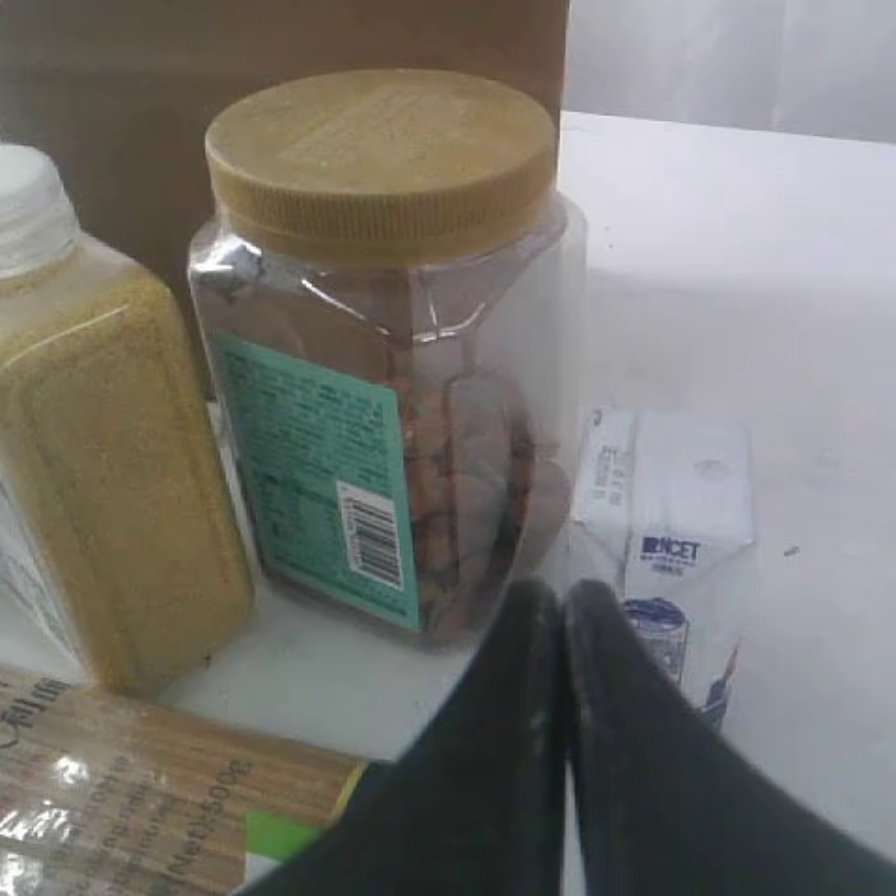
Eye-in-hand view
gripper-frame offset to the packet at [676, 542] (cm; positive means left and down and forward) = [-3.2, 3.6, 9.8]
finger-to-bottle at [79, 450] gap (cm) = 16.8
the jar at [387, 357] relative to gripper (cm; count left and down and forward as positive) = [4.1, -0.1, 13.1]
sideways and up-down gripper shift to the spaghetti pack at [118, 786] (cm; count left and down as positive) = [11.2, 10.6]
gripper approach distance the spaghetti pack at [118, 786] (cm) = 9.5
